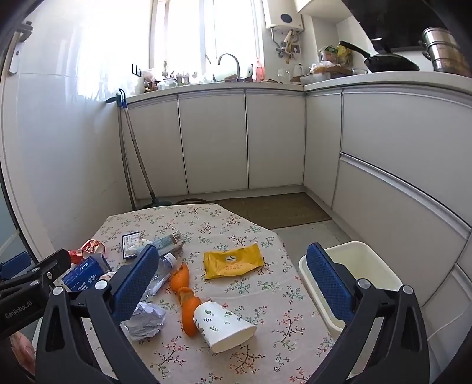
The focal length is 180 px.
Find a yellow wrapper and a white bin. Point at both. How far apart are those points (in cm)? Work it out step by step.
Yellow wrapper: pixel (236, 261), depth ≈ 39.5 cm
White bin: pixel (357, 256), depth ≈ 40.5 cm
Offset in the image plane ≈ 34.6 cm
Depth offset = 40.5 − 39.5 = 1.0 cm
Total distance = √(offset in the image plane² + depth offset²) = √(34.6² + 1.0²) = 34.6 cm
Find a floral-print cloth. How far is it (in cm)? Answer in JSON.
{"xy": [291, 341], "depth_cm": 21.4}
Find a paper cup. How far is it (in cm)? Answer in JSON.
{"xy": [223, 331], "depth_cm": 20.2}
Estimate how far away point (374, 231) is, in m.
0.576
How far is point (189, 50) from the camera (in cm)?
133.5
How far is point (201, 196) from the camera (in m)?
1.249
